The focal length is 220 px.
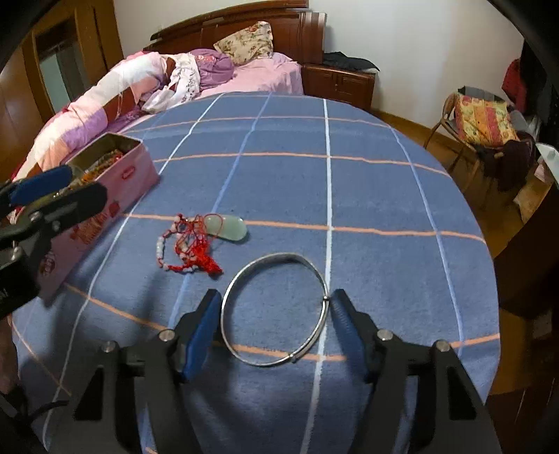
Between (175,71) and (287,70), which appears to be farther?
(287,70)

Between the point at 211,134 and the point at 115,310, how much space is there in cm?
22.6

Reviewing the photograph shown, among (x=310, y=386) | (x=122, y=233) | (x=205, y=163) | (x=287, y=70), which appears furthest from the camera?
(x=287, y=70)

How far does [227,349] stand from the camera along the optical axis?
0.11 metres

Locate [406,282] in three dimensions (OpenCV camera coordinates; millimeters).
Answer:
(87, 28, 118)

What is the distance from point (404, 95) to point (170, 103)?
177.4 cm

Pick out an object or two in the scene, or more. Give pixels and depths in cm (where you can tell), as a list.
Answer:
- blue checked tablecloth (314, 189): 17.6 cm
- silver bangle (276, 309)
- pale green jade pendant (227, 227): 15.0 cm

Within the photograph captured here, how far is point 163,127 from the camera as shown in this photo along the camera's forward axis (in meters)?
0.27

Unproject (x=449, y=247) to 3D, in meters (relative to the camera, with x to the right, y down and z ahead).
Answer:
(0.139, 0.006, 0.126)

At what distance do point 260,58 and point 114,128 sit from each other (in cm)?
107.4

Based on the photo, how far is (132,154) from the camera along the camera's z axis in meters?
0.16

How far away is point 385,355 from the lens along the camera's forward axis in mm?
63

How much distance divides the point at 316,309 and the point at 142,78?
1105 mm

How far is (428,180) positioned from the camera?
0.556 feet

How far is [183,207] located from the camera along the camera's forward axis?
0.17m

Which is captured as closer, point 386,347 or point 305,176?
point 386,347

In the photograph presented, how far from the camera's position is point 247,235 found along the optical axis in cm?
15.4

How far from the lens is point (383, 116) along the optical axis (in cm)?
150.4
